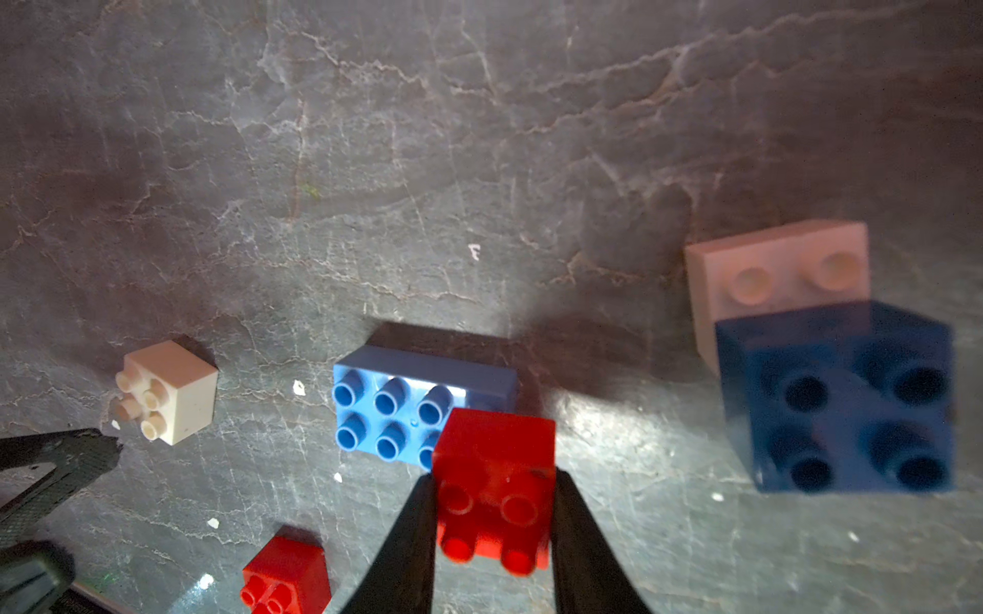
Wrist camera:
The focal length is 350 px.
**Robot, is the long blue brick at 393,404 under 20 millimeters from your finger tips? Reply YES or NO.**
NO

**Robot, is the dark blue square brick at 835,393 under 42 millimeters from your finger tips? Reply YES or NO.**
NO

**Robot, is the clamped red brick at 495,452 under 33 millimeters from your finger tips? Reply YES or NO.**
YES

